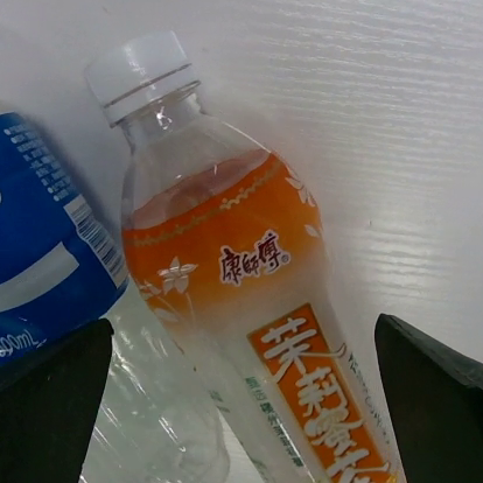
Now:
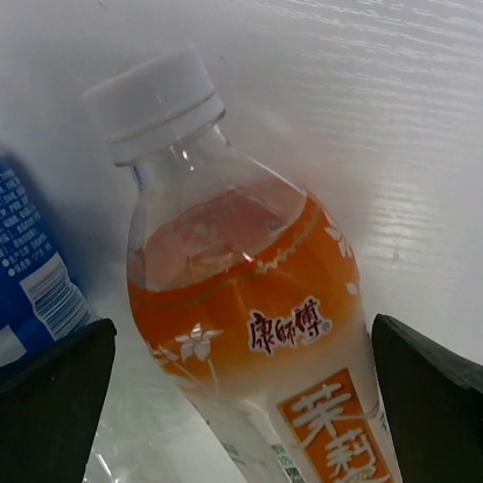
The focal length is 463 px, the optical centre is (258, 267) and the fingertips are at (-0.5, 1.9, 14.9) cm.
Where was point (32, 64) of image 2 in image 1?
[47, 45]
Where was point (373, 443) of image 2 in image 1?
[343, 384]
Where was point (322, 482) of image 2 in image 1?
[297, 421]
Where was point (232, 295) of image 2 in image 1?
[203, 231]
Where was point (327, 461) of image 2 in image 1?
[299, 399]
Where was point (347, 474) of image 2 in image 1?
[319, 415]
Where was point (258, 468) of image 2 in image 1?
[239, 410]
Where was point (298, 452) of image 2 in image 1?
[270, 386]
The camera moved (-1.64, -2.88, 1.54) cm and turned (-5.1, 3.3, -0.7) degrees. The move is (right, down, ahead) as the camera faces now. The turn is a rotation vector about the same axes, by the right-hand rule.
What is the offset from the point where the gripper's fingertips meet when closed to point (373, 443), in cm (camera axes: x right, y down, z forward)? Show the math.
Same point in image 1: (343, 384)
Lens distortion: small
With the camera's turn undone = (343, 384) rotated by (5.1, -3.3, 0.7) degrees = (313, 341)
Parallax in y = 341 - 443 = -102 px
Pixels from centre = 341 - 267 = 74 px
Depth = (focal length * move down - pixels from centre * move ahead) / parallax = (463 * (-2.88) - 74 * 1.54) / (-102) = (-1333.44 - 113.96) / (-102) = -1447.4 / (-102) = 14.2 cm
Right of the camera = (x - centre x) * depth / focal length = (373 - 258) * 14.2 / 463 = 3.5 cm
Down from the camera = (y - centre y) * depth / focal length = (443 - 267) * 14.2 / 463 = 5.4 cm
From the fingertips = (right, down, depth) - fingertips = (3.5, 5.4, 14.2) - (-0.5, 1.9, 14.9) = (4.0, 3.5, -0.7) cm
Between the fingers? maybe
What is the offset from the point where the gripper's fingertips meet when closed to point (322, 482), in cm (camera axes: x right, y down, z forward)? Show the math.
Same point in image 1: (297, 421)
Lens distortion: small
With the camera's turn undone = (297, 421) rotated by (5.1, -3.3, 0.7) degrees = (268, 376)
Parallax in y = 376 - 482 = -106 px
Pixels from centre = 376 - 267 = 109 px
Depth = (focal length * move down - pixels from centre * move ahead) / parallax = (463 * (-2.88) - 109 * 1.54) / (-106) = (-1333.44 - 167.86) / (-106) = -1501.3 / (-106) = 14.2 cm
Right of the camera = (x - centre x) * depth / focal length = (322 - 258) * 14.2 / 463 = 2.0 cm
Down from the camera = (y - centre y) * depth / focal length = (482 - 267) * 14.2 / 463 = 6.6 cm
From the fingertips = (right, down, depth) - fingertips = (2.0, 6.6, 14.2) - (-0.5, 1.9, 14.9) = (2.5, 4.7, -0.7) cm
Between the fingers? no
